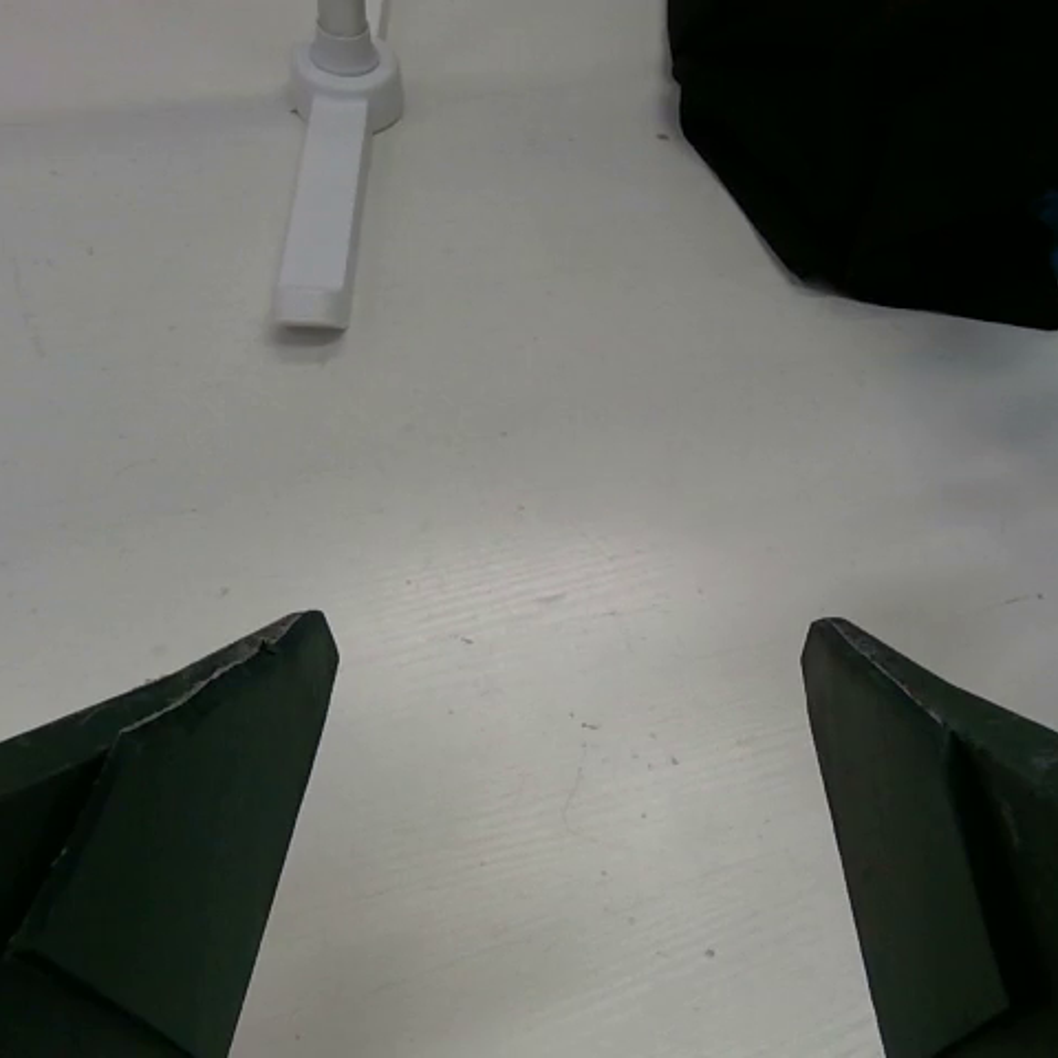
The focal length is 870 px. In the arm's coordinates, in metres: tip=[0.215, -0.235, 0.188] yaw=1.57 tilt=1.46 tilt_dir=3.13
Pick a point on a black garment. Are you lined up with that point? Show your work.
Black garment: pixel (889, 137)
Spot straight below the gripper: (492, 859)
Offset right in the image ≈ 0.163 m
Offset up in the image ≈ 0.328 m
Image right, in the arm's axes = (cos(yaw), sin(yaw)) = (cos(1.57), sin(1.57)) = (0.001, 1.000)
Image up, in the arm's axes = (-sin(yaw), cos(yaw)) = (-1.000, 0.001)
Move = offset right · image right + offset up · image up = 0.163 · (0.001, 1.000) + 0.328 · (-1.000, 0.001) = (-0.328, 0.163) m
New position = tip + move = (0.215, -0.235) + (-0.328, 0.163) = (-0.113, -0.072) m
Distance to move = √((-0.328)² + 0.163²) = 0.366 m
Lined up (within 0.02 m)? 0.366 ≥ 0.02, so no
